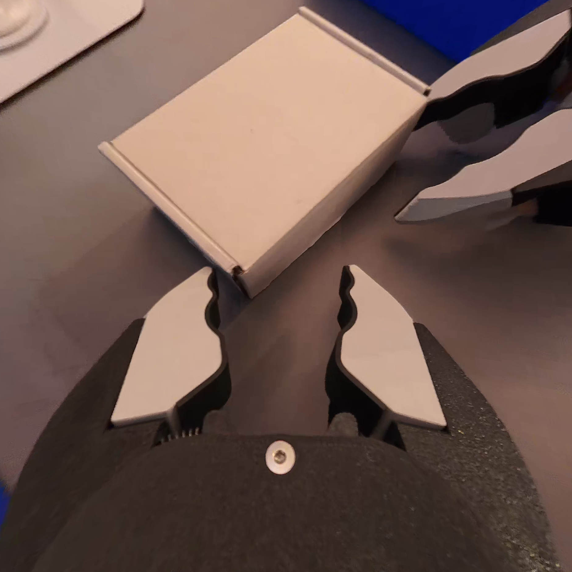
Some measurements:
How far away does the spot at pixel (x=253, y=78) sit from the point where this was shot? 14.4 centimeters
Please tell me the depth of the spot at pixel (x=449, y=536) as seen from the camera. 4.1 centimeters
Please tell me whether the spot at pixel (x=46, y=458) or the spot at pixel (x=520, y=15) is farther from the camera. The spot at pixel (x=520, y=15)
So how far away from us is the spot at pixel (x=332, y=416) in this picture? 14.5 centimeters
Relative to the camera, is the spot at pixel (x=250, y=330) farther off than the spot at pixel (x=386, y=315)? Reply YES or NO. YES
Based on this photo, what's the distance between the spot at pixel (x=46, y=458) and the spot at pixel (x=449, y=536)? 7.8 centimeters
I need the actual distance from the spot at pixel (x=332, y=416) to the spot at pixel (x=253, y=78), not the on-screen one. 20.2 centimeters
